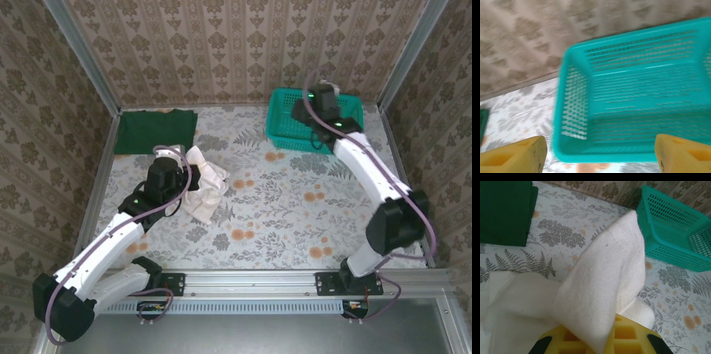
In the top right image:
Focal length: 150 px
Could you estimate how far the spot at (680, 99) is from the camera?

~340 millimeters.

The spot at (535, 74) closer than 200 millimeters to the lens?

Nope.

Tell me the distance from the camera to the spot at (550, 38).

~400 millimeters.

